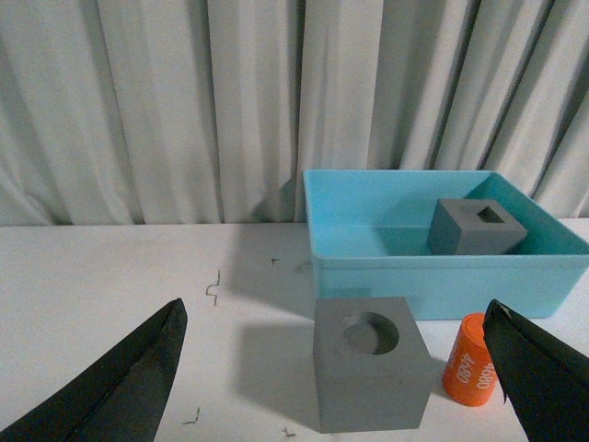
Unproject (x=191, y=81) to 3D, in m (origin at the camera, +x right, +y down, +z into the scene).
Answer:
(-0.141, -0.200, 0.505)

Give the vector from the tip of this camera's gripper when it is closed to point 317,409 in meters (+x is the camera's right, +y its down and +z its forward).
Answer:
(0.013, 0.154, 0.248)

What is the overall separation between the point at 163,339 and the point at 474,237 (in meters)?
0.47

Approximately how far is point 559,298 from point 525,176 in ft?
0.86

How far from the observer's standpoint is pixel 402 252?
0.57 metres

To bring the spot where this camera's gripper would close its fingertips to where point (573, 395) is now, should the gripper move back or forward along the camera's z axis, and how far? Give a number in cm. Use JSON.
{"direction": "back", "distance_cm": 3.0}

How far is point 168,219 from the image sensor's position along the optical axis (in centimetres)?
63.2

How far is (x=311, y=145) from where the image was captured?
22.02 inches

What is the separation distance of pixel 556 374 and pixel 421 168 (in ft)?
1.84

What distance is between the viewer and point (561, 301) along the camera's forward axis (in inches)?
17.12

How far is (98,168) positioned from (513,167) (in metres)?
0.67

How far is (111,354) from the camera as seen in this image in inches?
2.99

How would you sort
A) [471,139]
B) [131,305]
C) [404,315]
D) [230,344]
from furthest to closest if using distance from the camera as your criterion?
[471,139] → [131,305] → [230,344] → [404,315]

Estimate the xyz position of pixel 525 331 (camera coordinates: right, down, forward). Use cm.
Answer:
(5.4, 2.5, 8.5)

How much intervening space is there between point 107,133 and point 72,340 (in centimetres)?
29.9

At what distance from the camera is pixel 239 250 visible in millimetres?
573

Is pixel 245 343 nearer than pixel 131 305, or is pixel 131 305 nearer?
pixel 245 343

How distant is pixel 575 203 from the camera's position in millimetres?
642

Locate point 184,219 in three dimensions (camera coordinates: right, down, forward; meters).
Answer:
(-0.190, -0.012, 0.636)

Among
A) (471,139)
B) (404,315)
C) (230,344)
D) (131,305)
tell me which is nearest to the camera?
(404,315)

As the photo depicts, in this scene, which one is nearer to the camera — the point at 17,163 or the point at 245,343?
the point at 245,343

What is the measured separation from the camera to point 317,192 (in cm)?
59.9

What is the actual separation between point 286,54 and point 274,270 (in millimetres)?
297

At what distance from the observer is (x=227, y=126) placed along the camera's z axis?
0.53 meters

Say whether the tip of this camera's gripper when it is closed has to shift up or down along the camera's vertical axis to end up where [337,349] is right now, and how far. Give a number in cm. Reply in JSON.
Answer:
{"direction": "down", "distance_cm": 8.2}

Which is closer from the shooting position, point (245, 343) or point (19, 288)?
point (245, 343)

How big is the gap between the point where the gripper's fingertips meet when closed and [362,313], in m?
0.26
